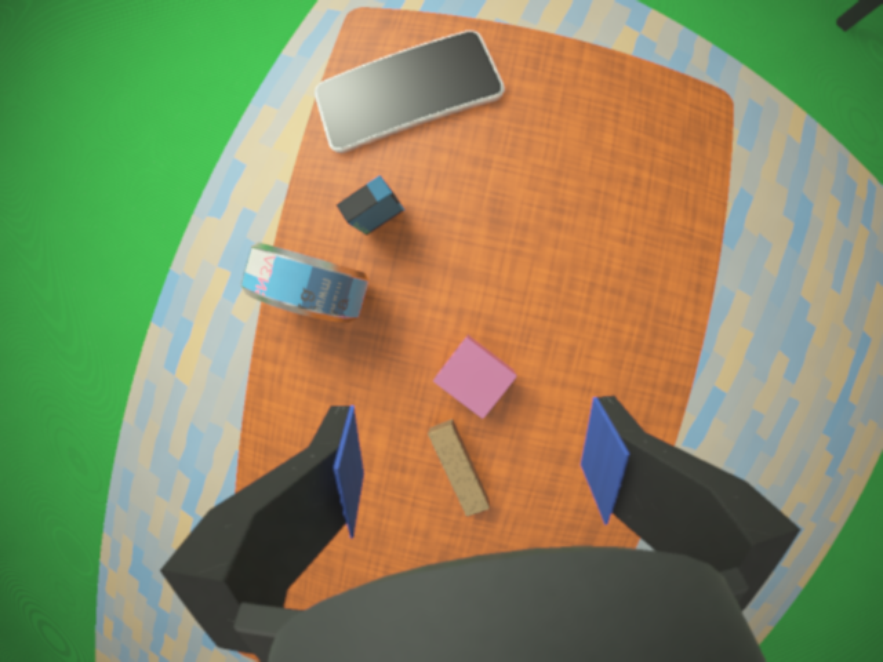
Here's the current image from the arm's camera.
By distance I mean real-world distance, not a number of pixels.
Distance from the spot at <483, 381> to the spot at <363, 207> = 5.5 inches
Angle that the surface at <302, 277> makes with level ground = 20 degrees
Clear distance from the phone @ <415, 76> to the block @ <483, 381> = 6.6 inches
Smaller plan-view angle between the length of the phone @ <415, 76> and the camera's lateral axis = 19 degrees
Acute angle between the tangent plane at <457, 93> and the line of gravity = 90 degrees
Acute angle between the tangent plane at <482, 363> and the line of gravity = 89 degrees
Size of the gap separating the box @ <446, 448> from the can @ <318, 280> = 3.8 inches
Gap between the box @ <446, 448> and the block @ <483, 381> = 0.8 inches
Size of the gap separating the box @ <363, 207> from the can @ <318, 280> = 1.1 inches
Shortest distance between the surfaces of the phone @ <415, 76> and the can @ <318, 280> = 3.4 inches
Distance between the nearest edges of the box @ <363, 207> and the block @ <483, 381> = 4.1 inches
